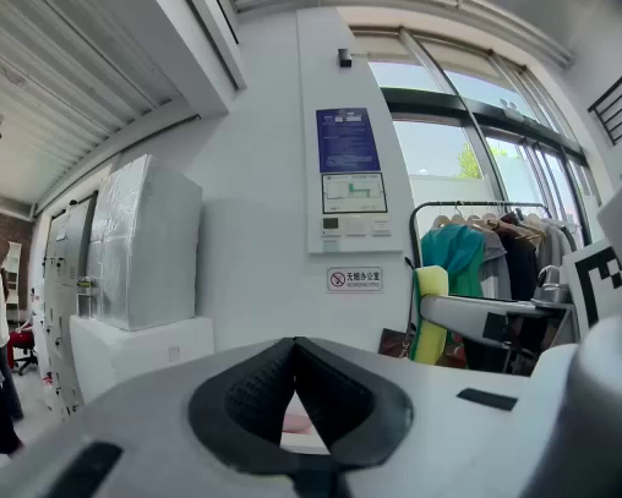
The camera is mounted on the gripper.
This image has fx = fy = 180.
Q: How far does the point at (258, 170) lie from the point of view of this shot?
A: 96.9 cm
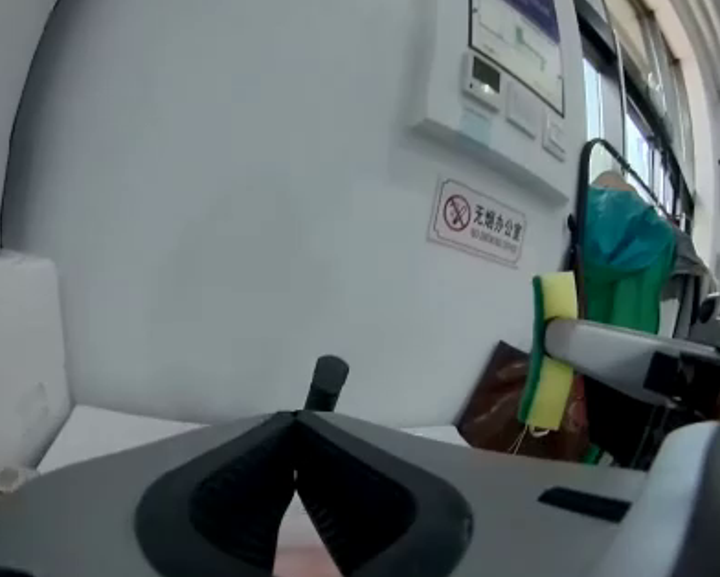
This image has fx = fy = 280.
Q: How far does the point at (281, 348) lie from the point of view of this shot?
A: 41.4 cm
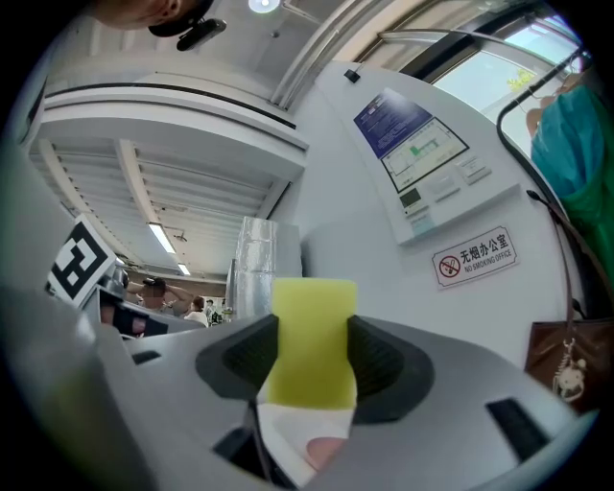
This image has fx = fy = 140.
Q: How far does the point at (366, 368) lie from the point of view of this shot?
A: 7.2 cm
